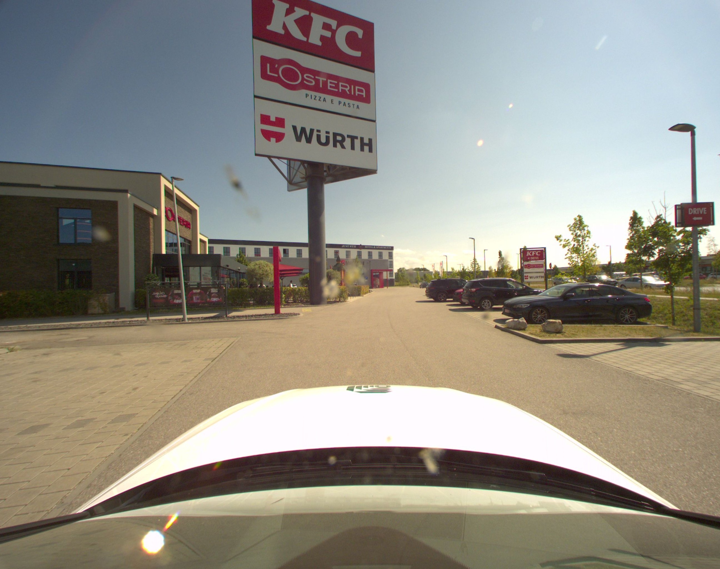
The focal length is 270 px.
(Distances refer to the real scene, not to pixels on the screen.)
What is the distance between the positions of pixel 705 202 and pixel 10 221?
2980cm

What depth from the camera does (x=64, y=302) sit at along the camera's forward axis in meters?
14.3

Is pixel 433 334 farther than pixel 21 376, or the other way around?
pixel 433 334

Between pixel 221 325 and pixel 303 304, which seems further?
pixel 303 304

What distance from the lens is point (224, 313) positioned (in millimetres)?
14677

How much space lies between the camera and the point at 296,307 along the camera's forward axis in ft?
54.0

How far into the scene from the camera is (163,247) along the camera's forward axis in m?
19.7

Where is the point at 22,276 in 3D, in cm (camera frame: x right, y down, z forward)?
(-1871, -36, 1473)

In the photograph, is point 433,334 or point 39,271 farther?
point 39,271

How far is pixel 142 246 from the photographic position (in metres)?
18.0

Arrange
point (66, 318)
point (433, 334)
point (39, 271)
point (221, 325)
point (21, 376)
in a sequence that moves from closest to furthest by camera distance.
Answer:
point (21, 376) → point (433, 334) → point (221, 325) → point (66, 318) → point (39, 271)

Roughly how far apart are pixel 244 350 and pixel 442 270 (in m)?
68.4

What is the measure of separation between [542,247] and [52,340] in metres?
33.4

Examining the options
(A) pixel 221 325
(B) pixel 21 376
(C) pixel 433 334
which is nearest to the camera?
(B) pixel 21 376

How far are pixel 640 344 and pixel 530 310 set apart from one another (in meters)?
3.27

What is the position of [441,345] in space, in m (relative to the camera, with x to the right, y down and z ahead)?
(1.82, 1.47, 6.42)

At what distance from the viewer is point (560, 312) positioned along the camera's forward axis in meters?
9.51

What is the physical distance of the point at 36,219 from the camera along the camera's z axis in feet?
49.0

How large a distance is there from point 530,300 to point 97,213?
74.5ft

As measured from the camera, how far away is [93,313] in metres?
15.0

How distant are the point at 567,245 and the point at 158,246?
28941mm

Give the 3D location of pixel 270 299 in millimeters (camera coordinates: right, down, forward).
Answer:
(-6401, 1129, 18225)

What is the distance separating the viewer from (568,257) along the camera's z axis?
18.1 metres
